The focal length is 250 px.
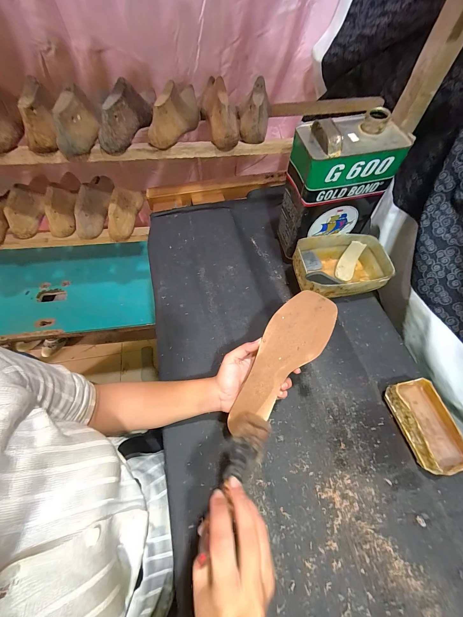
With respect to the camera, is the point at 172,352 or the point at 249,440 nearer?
the point at 249,440

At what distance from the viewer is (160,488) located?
14.50 inches

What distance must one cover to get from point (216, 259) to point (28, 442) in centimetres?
45.5

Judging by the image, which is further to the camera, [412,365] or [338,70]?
[338,70]

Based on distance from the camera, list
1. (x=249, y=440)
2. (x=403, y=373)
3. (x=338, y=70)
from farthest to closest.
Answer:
1. (x=338, y=70)
2. (x=403, y=373)
3. (x=249, y=440)

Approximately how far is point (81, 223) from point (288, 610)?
77.8 cm

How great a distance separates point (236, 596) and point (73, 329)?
77.5 cm

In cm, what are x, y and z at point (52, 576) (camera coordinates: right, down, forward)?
(-12.7, 19.1, 17.6)

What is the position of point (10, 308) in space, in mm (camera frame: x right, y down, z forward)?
(-691, -1, 773)

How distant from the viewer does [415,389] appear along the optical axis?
0.421 meters

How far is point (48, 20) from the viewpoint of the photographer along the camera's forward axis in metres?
0.549

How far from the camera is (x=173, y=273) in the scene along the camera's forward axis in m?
0.551

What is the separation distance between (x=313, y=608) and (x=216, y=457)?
0.652 feet

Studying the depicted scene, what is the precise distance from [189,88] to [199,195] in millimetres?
231

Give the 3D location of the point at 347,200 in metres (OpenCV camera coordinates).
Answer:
(0.212, -0.198, 0.454)

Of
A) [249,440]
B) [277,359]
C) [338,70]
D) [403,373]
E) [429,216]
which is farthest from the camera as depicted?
[338,70]

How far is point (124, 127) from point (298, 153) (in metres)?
0.332

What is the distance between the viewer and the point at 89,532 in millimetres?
209

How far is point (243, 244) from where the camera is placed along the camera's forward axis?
603mm

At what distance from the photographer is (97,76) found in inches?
26.72

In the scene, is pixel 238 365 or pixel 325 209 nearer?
pixel 238 365

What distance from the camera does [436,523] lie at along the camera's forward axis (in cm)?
34.7

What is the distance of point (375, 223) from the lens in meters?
0.727
